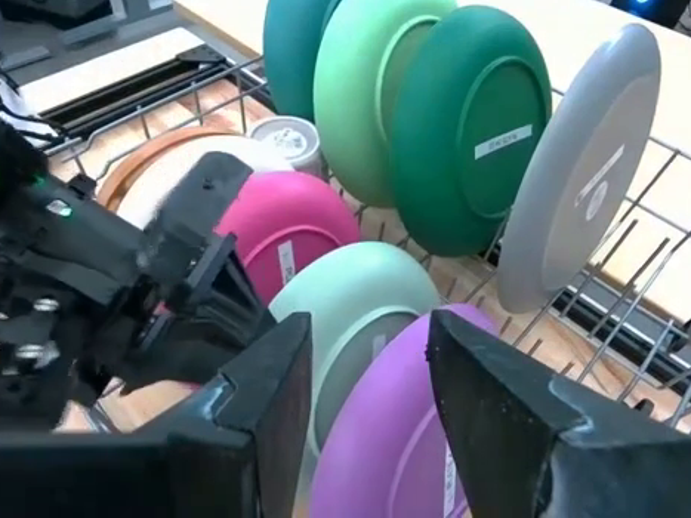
Should the TCP slide left or right to align with the pink plate @ (289,219)?
=> Left.
I want to know how far the pink plate @ (289,219) is from the camera. Report lengths in centimetres. Roughly is fine.
=> 34 cm.
